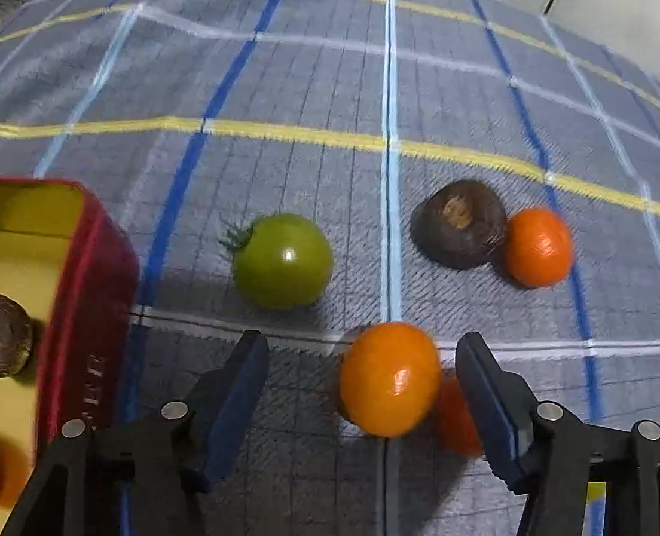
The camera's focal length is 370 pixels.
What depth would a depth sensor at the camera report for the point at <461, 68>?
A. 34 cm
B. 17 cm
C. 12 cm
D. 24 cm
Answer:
D
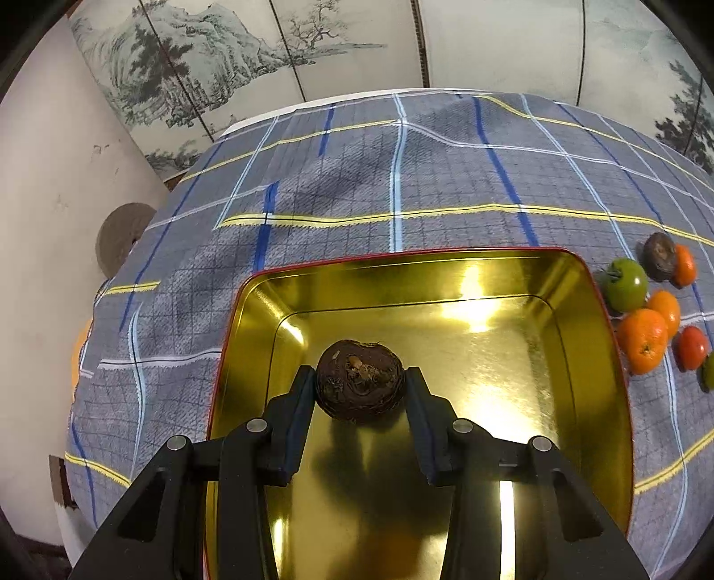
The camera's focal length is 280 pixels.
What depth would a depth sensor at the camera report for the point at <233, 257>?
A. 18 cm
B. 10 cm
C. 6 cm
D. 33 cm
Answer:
A
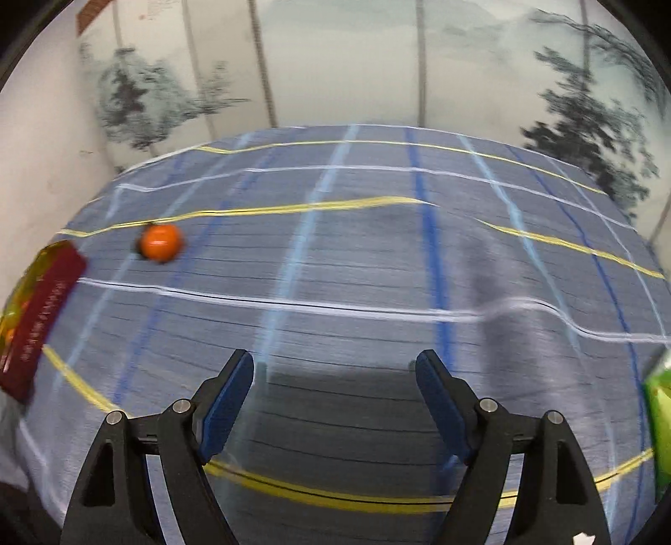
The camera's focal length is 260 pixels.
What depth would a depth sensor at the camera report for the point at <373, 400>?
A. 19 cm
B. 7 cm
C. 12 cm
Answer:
C
